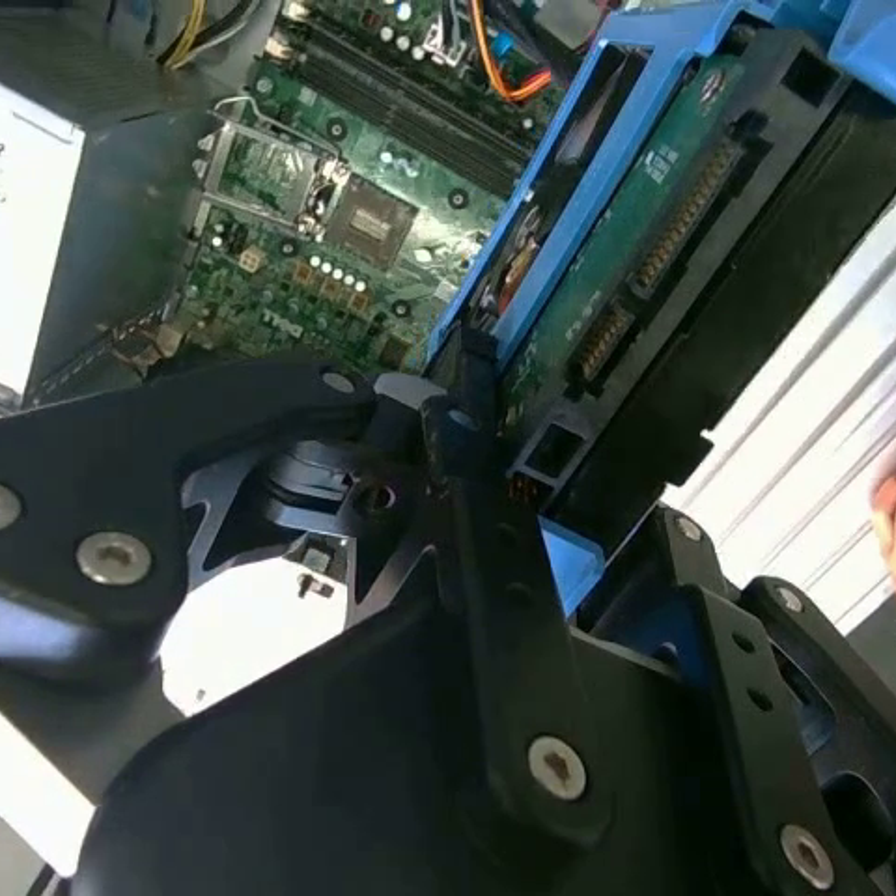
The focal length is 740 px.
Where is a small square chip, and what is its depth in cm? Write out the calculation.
Pixel: (372, 223)
Opposite edges: (338, 207), (403, 239)
Size in pixels = √((403 - 338)² + (239 - 207)²) = 72 px
Actual size ≈ 4.1 cm
Depth = focal length × actual size / size in pixels = 740 × 4.1 / 72 = 42.1 cm
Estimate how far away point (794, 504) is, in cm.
51.7
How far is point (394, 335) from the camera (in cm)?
45.8
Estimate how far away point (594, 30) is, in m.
0.326
